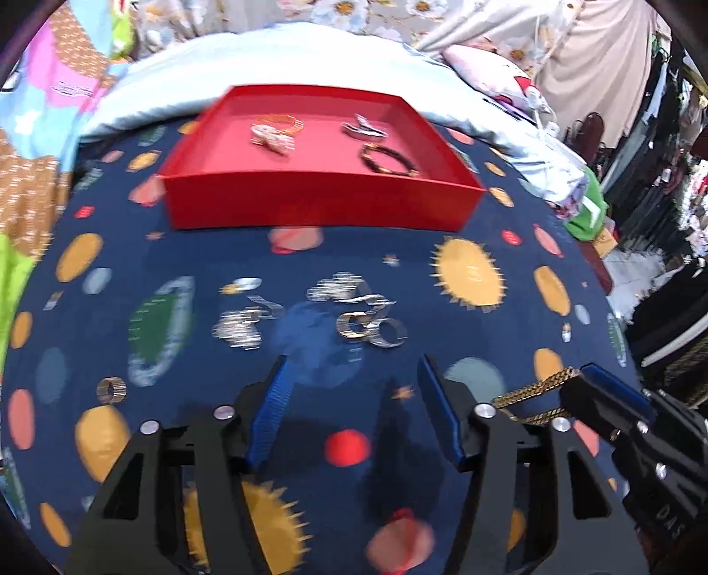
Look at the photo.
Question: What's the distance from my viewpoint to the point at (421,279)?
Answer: 193 millimetres

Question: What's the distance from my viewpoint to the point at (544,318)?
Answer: 199 millimetres

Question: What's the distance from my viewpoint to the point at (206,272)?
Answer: 161 millimetres

